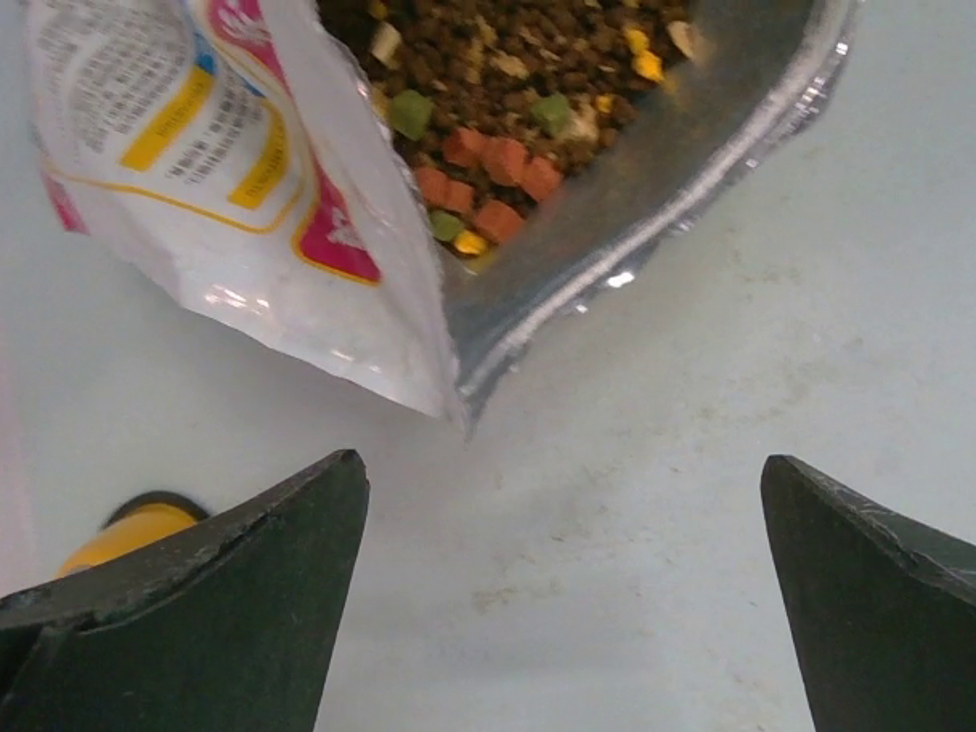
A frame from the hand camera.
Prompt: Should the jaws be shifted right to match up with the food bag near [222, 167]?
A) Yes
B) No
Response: B

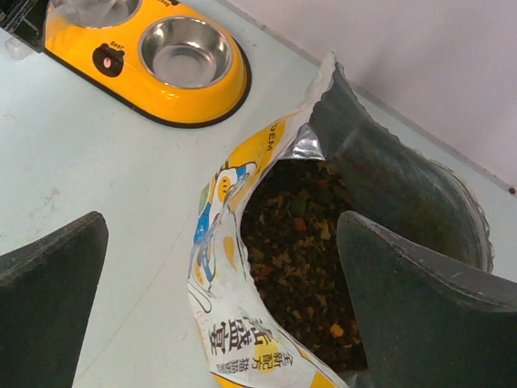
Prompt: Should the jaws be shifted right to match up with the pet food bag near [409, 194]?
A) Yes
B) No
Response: A

